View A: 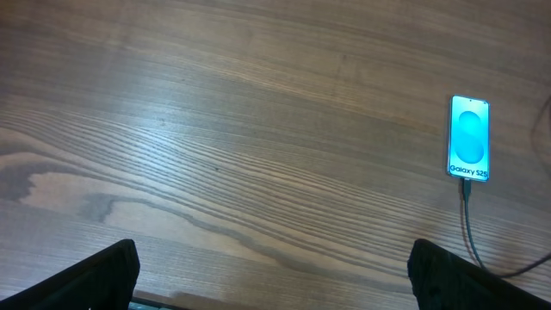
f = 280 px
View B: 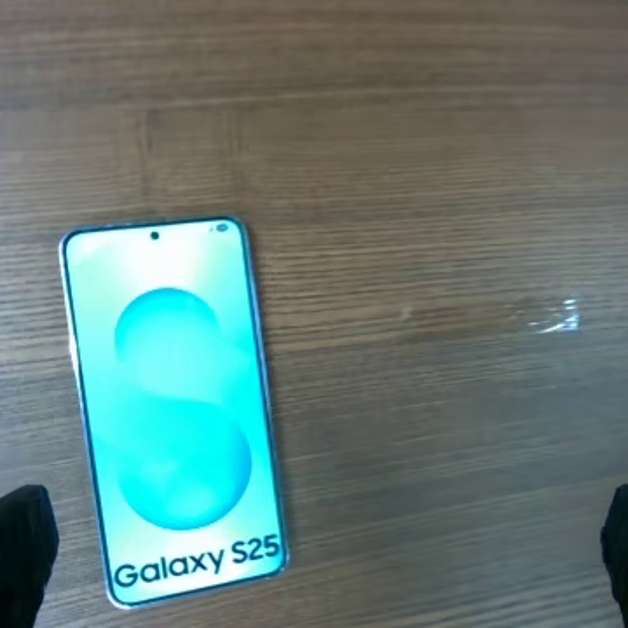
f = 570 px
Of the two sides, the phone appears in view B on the left.
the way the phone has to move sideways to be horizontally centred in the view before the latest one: left.
